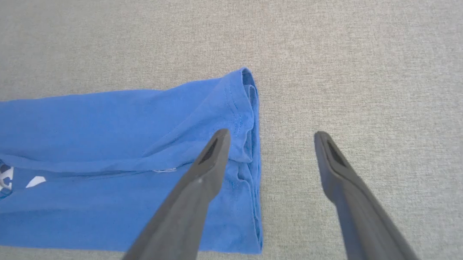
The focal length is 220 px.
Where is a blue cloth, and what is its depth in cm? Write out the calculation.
Pixel: (110, 144)
Endpoints: (123, 90), (123, 250)
Span in pixels = 250 - 90 = 160 px
True span ≈ 15.2 cm
Distance from the camera = focal length · true span / span in pixels = 220 · 15.2 / 160 = 20.9 cm
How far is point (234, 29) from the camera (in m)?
0.238
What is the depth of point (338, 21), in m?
0.226
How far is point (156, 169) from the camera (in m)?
0.192
